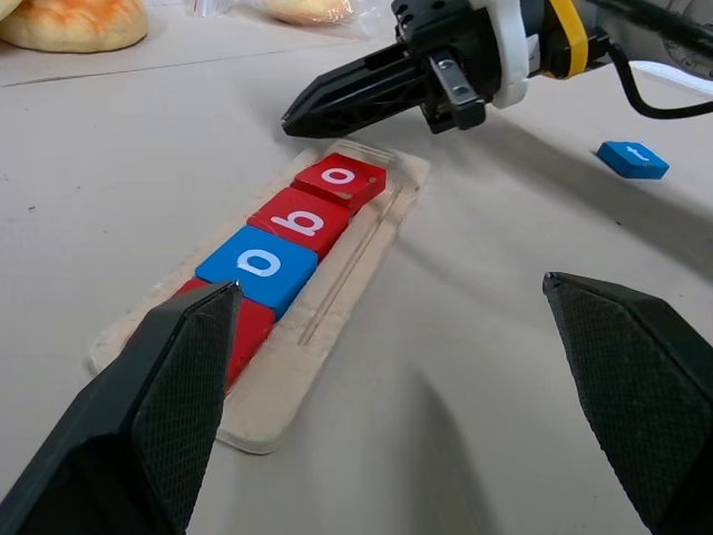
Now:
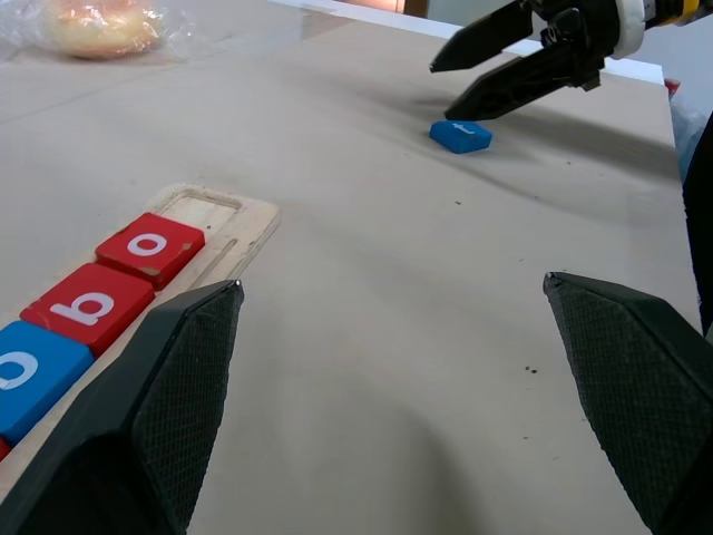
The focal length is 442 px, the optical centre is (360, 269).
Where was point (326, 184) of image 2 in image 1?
[491, 171]
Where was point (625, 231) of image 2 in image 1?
out of view
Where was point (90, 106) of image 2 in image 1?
[287, 60]
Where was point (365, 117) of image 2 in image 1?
[533, 121]
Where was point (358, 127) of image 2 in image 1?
[525, 129]
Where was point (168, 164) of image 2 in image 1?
hidden
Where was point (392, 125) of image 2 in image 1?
[559, 134]
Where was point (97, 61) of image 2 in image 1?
[294, 26]
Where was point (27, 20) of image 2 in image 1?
out of view
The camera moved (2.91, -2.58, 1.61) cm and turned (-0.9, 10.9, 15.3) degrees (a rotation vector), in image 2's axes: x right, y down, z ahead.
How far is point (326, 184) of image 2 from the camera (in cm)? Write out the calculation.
In image 1: (491, 171)
Lens distortion: small
Without the rotation = (491, 171) rotated by (0.9, -10.9, -15.3) degrees = (375, 148)
Disparity in x = 375 - 326 = 49 px
Pixels from centre = 375 - 360 = 15 px
Depth = (focal length * move right - pixels from centre * move ahead) / disparity = (442 * 2.91 - 15 * 1.61) / 49 = (1286.22 - 24.15) / 49 = 1262.07 / 49 = 25.8 cm
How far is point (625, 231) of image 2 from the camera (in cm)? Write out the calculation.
In image 1: out of view, so can't triangulate
Depth: about 24.9 cm
